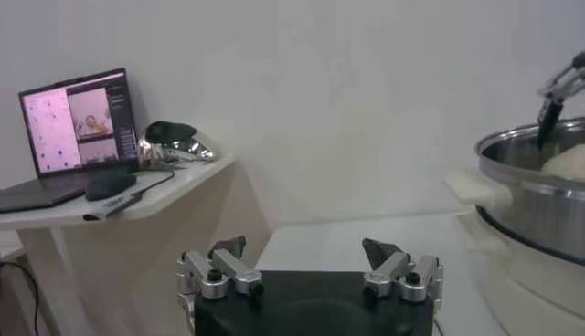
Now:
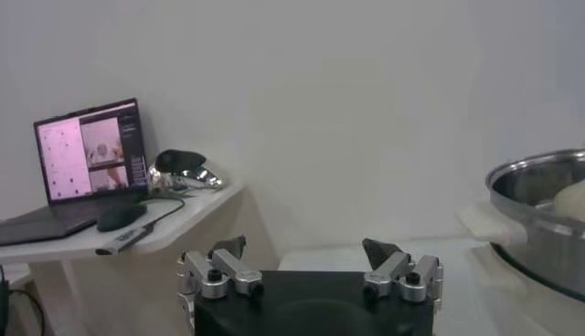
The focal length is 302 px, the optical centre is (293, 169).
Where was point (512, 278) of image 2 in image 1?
[496, 241]
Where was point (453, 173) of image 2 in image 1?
[446, 147]
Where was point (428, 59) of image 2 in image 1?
[424, 30]
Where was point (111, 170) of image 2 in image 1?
[100, 142]
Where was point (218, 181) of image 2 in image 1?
[210, 153]
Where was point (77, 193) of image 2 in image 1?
[66, 165]
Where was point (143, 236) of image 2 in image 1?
[131, 203]
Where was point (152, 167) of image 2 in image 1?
[142, 139]
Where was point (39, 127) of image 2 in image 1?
[25, 97]
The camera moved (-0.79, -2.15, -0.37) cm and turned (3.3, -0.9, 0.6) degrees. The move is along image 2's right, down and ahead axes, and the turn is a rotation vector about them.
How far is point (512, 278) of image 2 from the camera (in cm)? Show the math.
Same point in image 1: (496, 241)
Lens distortion: small
With the camera's turn undone = (496, 241) rotated by (-3.3, 0.9, -0.6) degrees = (507, 258)
Disparity in y = 258 − 278 = -20 px
Pixels from centre = 258 − 169 = 89 px
Depth = (focal length × move down − pixels from centre × move ahead) ÷ disparity = (302 × (-2.15) − 89 × (-0.37)) ÷ (-20) = (-649.3 − (-32.93)) ÷ (-20) = -616.37 ÷ (-20) = 30.8 cm
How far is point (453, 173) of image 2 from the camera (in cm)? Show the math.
Same point in image 1: (446, 147)
Lens distortion: small
With the camera's turn undone = (446, 147) rotated by (-3.3, 0.9, -0.6) degrees = (451, 163)
Disparity in y = 163 − 173 = -10 px
Pixels from centre = 163 − 169 = -6 px
Depth = (focal length × move down − pixels from centre × move ahead) ÷ disparity = (302 × (-2.15) − (-6) × (-0.37)) ÷ (-10) = (-649.3 − 2.22) ÷ (-10) = -651.52 ÷ (-10) = 65.2 cm
